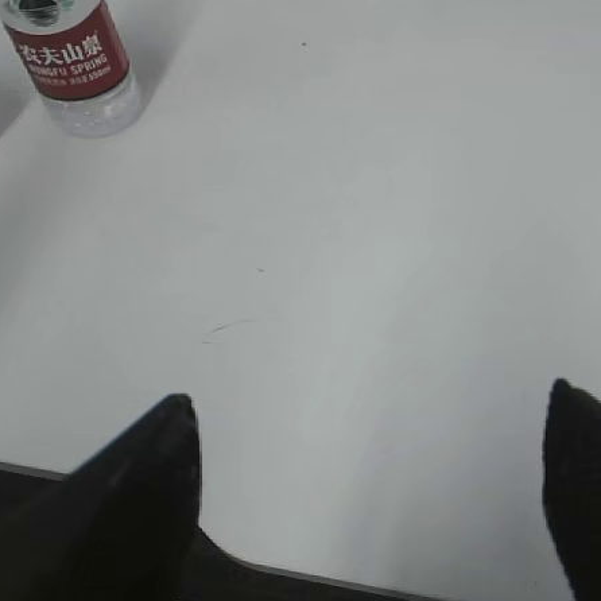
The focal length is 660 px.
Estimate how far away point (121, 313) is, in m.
0.388
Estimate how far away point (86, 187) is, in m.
0.445
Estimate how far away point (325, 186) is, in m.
0.445
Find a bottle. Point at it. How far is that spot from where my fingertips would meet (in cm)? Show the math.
Where the fingertips would meet: at (371, 436), depth ≈ 12.1 cm
Bottle: at (72, 59), depth ≈ 41.6 cm
Ahead = object depth − fingertip depth = 41.6 − 12.1 = 29.5 cm
Right of the fingertips ≈ -18.9 cm
Down from the fingertips ≈ -17.4 cm
Total distance = √(ahead² + right² + down²) = √(29.5² + (-18.9)² + (-17.4)²) = 39.1 cm
